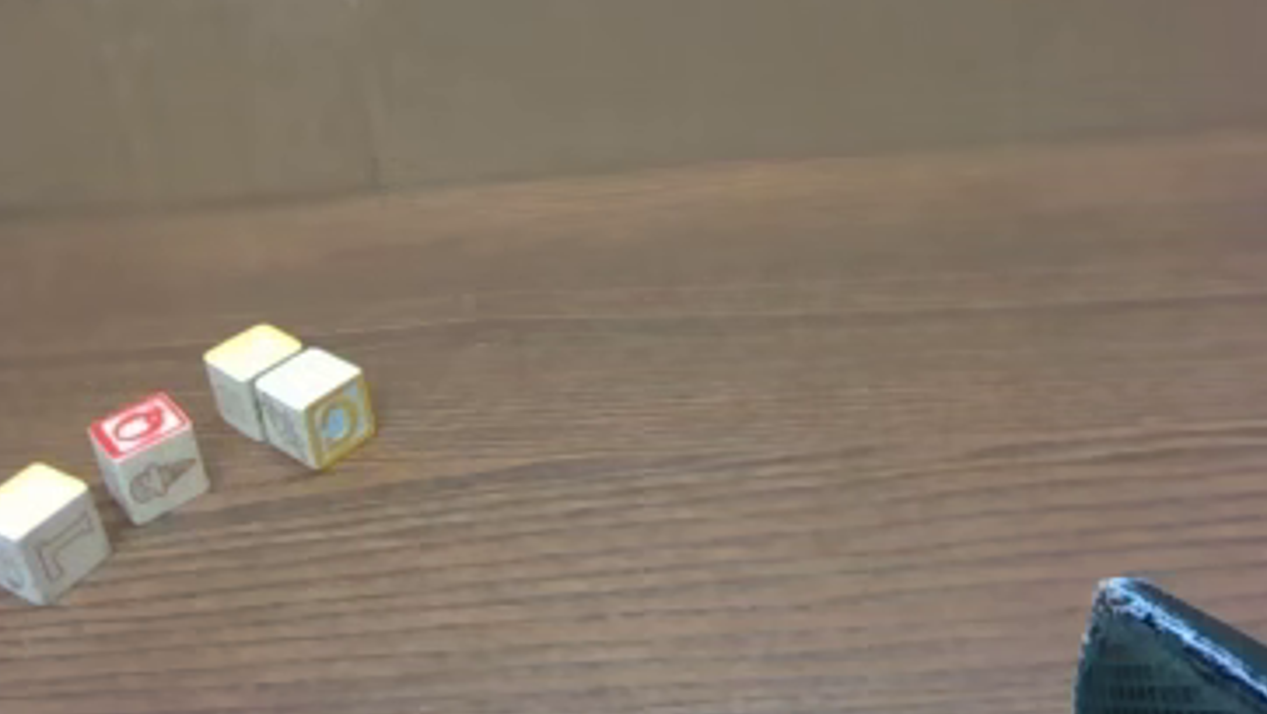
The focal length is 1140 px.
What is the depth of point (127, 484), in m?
0.397
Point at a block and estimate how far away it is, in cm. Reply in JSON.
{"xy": [36, 530], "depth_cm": 36.9}
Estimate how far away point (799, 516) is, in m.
0.366
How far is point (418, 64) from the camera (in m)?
0.623
